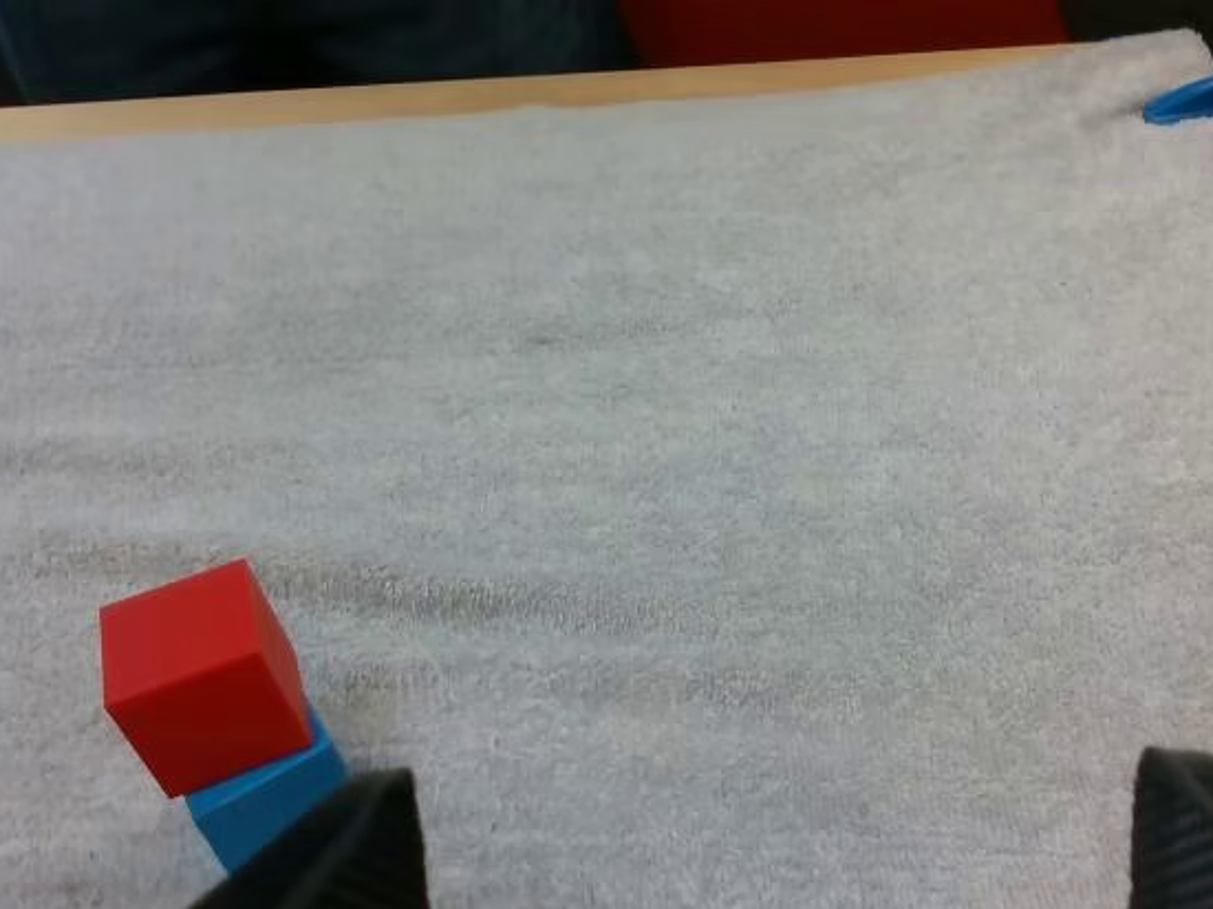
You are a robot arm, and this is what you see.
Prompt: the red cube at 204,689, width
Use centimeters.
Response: It measures about 5 cm.

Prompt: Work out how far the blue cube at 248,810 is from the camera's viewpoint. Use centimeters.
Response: The depth is 37 cm.

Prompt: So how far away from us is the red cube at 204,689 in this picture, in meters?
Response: The camera is 0.35 m from the red cube at 204,689.

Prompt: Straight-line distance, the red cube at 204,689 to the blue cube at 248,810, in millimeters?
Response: The distance is about 42 mm.

